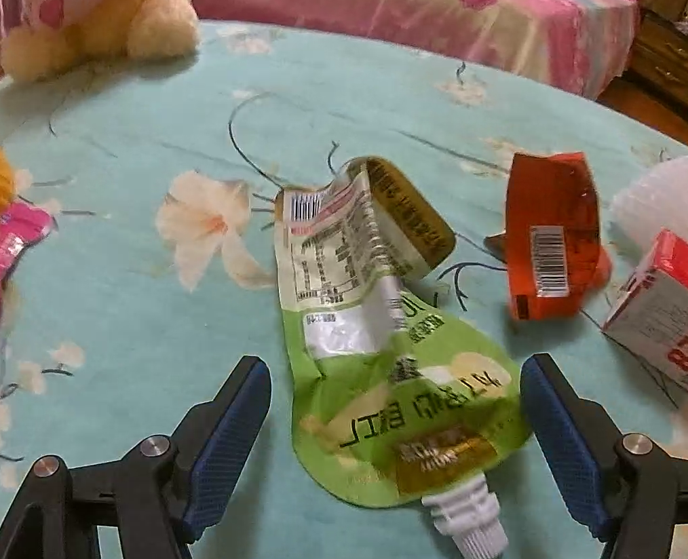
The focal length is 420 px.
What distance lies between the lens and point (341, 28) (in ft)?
2.219

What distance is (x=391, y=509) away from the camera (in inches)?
4.65

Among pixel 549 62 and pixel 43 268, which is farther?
pixel 549 62

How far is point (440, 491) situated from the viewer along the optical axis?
4.37 inches

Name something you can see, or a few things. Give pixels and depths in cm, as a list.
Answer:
- table cloth (118, 303): 15.4 cm
- red wrapper (552, 239): 15.5 cm
- green drink pouch (389, 351): 12.2 cm
- white ribbed cup (666, 195): 17.0 cm

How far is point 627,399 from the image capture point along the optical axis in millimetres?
144

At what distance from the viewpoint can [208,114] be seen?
9.46 inches

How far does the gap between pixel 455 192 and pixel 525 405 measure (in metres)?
0.133

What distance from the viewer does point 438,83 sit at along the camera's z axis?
11.59 inches

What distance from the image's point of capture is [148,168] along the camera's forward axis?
0.673 ft

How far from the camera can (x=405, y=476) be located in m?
0.117

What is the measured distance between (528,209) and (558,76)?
2.117 ft

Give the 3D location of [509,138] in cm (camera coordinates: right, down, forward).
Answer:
(10.9, -9.3, 25.4)

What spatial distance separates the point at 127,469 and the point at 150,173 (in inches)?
6.78

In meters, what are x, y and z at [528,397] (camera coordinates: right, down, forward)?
(0.050, 0.034, 0.107)

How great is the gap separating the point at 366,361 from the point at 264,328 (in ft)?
0.153

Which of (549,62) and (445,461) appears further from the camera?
(549,62)

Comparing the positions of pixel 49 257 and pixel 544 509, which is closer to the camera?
pixel 544 509
